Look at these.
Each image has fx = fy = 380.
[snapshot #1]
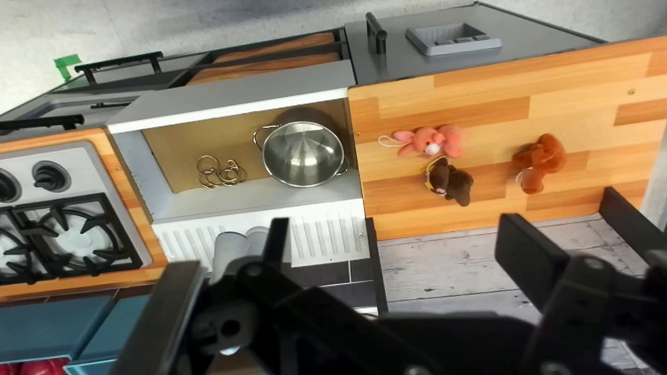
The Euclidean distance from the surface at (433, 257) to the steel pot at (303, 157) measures 10 inches.
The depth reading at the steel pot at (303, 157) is 23 inches.
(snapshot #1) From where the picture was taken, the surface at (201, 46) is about 40 inches away.
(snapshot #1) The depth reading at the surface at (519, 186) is 21 inches.
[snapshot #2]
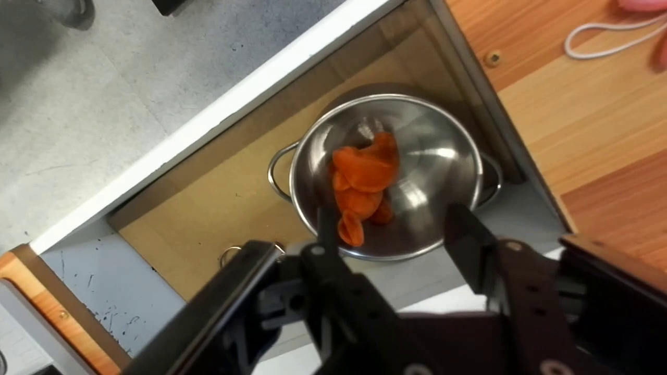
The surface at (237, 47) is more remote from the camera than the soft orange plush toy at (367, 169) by 21 inches.
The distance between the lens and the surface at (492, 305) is 5 inches.
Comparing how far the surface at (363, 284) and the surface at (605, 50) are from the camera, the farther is the surface at (605, 50).
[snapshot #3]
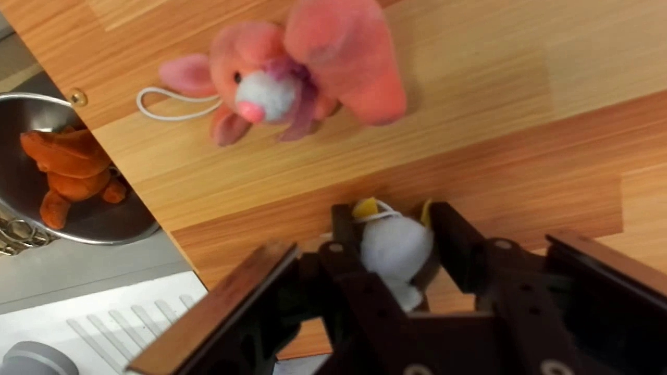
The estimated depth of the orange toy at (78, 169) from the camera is 10 inches.
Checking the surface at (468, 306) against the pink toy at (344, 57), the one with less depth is the pink toy at (344, 57).
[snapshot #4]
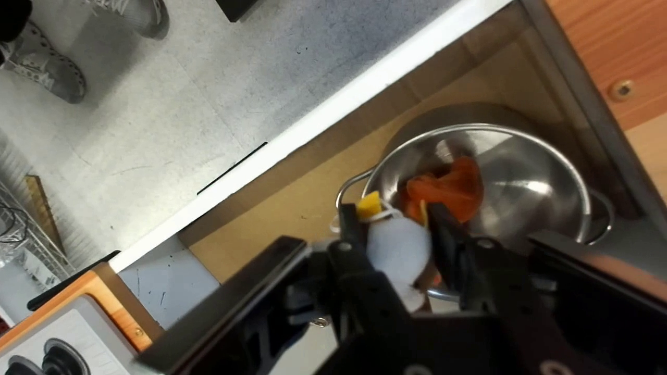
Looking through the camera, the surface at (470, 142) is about 9 inches away.
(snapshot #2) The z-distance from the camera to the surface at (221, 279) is 4 inches.
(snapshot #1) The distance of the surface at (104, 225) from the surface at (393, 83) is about 18 inches.
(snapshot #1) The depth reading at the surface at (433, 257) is 22 inches.
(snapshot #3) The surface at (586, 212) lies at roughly 6 inches from the camera.
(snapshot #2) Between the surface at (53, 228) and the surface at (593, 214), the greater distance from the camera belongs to the surface at (53, 228).
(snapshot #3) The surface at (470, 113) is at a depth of 6 inches.
